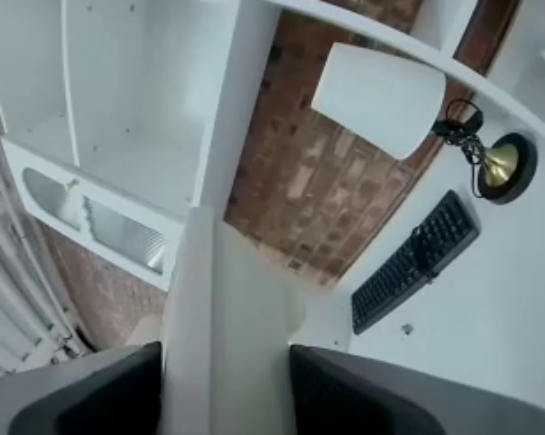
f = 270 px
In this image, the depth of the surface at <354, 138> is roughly 66.0 cm.
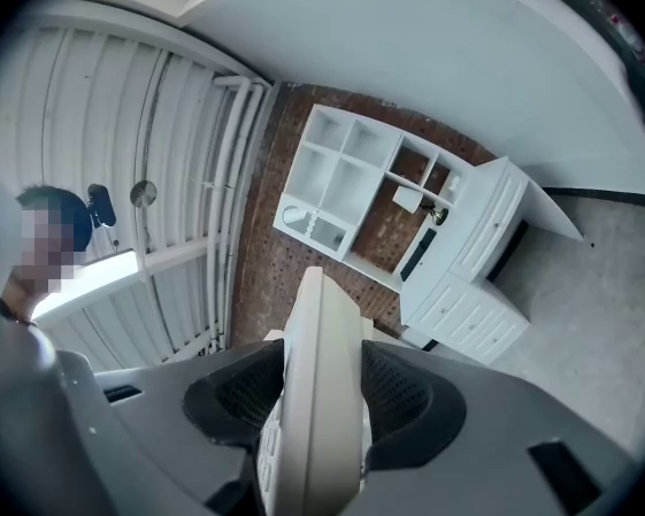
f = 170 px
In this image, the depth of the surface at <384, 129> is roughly 95.4 cm.
